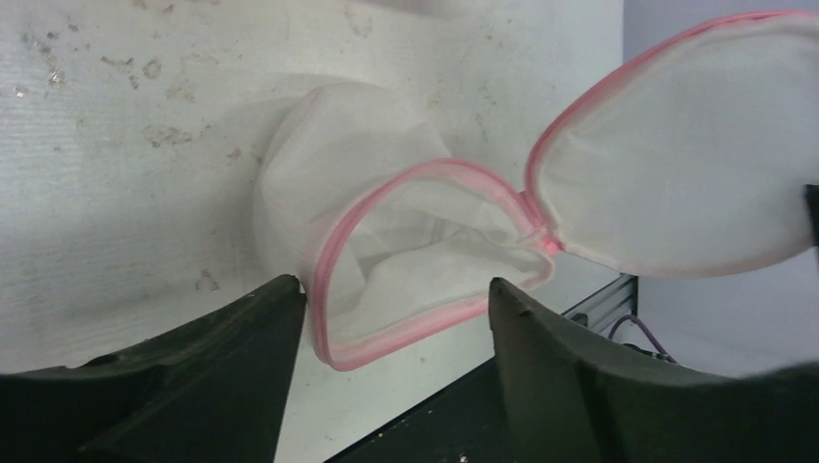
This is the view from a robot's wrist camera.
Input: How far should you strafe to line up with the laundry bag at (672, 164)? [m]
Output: Right 0.141 m.
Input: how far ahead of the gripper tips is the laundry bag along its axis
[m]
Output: 0.084 m.
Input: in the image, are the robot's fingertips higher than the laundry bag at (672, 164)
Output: No.
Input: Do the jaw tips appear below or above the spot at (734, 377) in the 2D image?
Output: Above.
